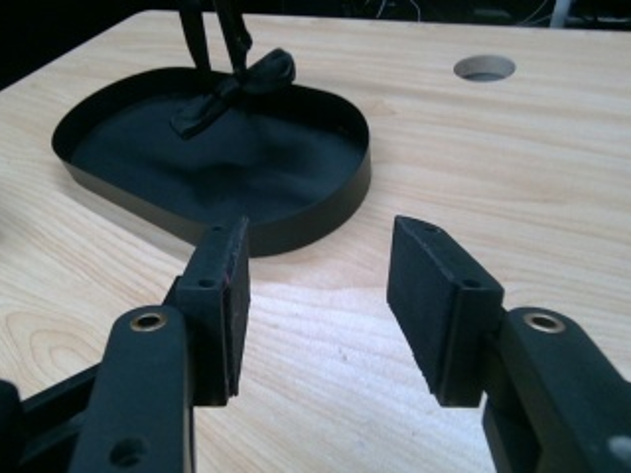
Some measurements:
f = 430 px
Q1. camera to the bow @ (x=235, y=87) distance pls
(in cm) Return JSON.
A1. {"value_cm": 31.3}

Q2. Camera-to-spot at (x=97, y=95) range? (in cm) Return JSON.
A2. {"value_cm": 40.2}

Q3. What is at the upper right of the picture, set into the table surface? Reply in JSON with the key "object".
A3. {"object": "round hole in the tabletop"}

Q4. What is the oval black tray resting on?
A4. The tray is resting on a light wood-grain tabletop.

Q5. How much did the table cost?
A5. I can't tell from the photo what the table cost.

